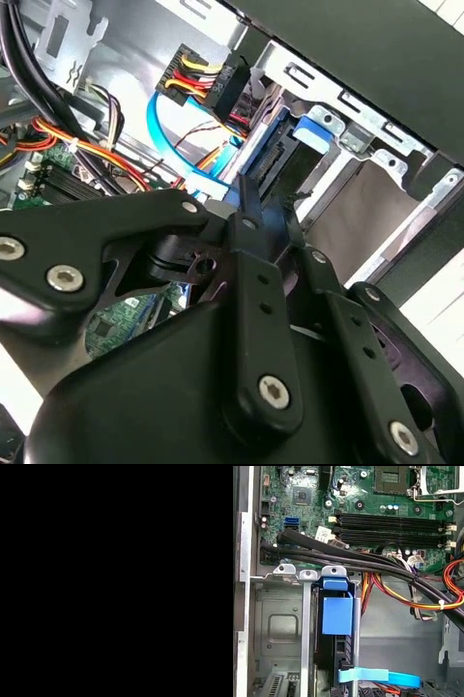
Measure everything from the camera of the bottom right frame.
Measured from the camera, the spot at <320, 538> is 25.7 cm away.
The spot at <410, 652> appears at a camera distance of 35.7 cm.
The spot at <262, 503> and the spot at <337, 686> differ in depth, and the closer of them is the spot at <337, 686>.
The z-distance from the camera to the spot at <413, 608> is 29.4 cm.
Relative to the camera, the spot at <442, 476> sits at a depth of 35.1 cm.
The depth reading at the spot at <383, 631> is 35.2 cm.
